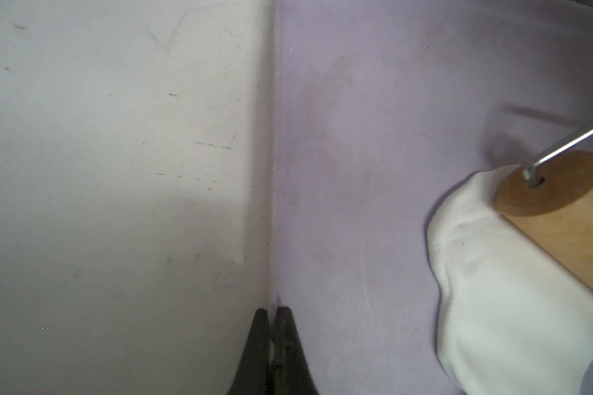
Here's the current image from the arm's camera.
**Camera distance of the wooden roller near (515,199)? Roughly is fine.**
11cm

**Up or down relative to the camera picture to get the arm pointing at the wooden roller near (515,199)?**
Up

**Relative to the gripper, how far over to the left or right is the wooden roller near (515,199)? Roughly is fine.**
12cm to the right

